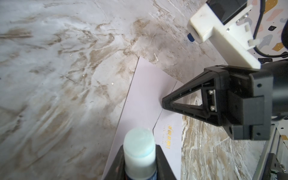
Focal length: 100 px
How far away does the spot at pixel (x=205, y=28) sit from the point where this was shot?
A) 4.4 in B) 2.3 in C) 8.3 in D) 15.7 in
A) 4.4 in
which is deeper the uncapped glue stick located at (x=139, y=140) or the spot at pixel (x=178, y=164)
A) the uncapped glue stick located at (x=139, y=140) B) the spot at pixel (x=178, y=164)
B) the spot at pixel (x=178, y=164)
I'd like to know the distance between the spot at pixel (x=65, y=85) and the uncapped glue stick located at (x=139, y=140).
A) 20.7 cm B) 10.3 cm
B) 10.3 cm
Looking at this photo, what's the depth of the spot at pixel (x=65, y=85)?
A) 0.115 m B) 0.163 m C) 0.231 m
A) 0.115 m
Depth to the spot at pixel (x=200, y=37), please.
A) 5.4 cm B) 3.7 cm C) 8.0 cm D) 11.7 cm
D) 11.7 cm
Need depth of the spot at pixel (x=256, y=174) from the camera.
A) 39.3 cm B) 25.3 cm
B) 25.3 cm
